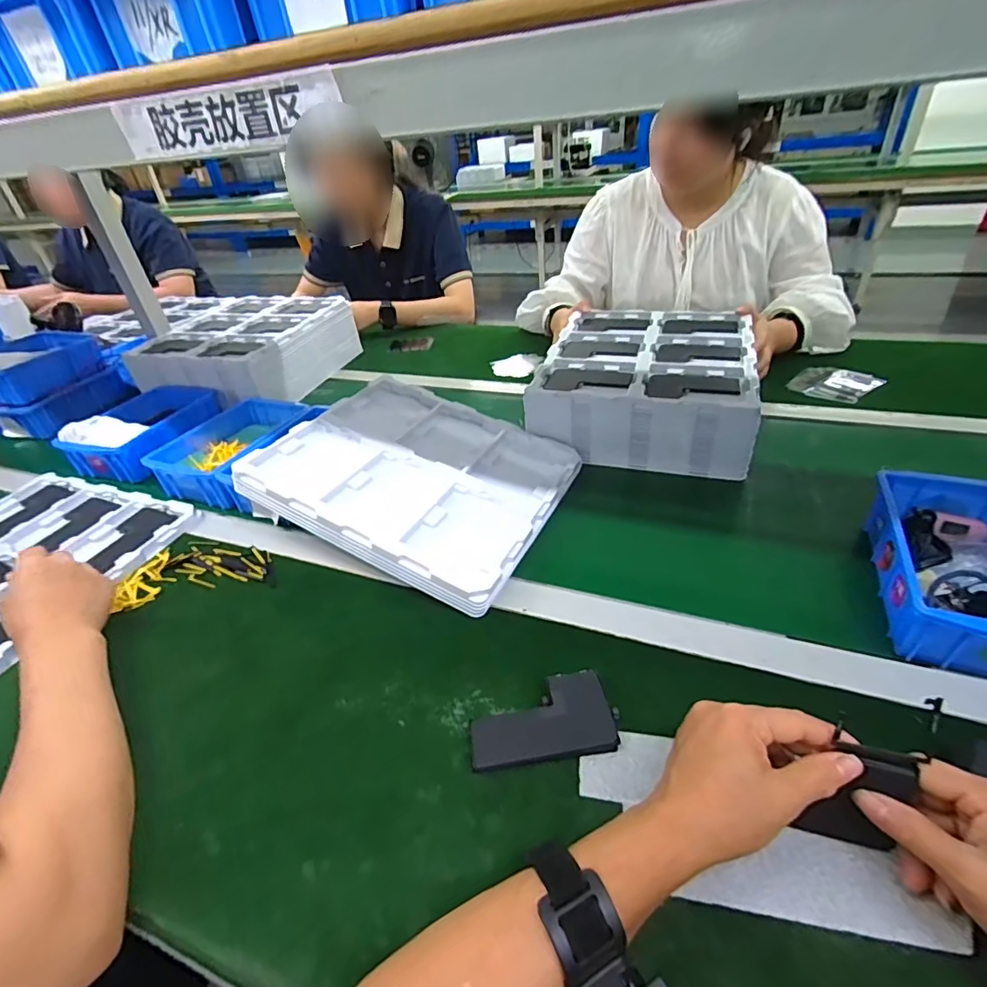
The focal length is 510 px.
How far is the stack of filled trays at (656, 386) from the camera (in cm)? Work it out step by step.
Edge pixels: (522, 401), (761, 401)
Actual size ~ 36.6 cm
Size in pixels = 761 - 522 = 239 px
Depth = focal length * actual size / size in pixels = 510 * 36.6 / 239 = 78.1 cm
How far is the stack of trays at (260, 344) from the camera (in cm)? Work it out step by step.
Edge pixels: (123, 355), (361, 351)
Actual size ~ 47.8 cm
Size in pixels = sqrt((361 - 123)**2 + (355 - 351)**2) = 238 px
Depth = focal length * actual size / size in pixels = 510 * 47.8 / 238 = 102.4 cm
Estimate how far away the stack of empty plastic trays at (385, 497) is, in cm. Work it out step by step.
Edge pixels: (237, 460), (502, 588)
Actual size ~ 36.2 cm
Size in pixels = sqrt((502 - 237)**2 + (588 - 460)**2) = 294 px
Depth = focal length * actual size / size in pixels = 510 * 36.2 / 294 = 62.8 cm
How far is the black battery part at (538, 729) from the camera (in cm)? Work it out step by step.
Edge pixels: (469, 733), (613, 709)
Actual size ~ 11.5 cm
Size in pixels = sqrt((613 - 469)**2 + (733 - 709)**2) = 146 px
Depth = focal length * actual size / size in pixels = 510 * 11.5 / 146 = 40.2 cm
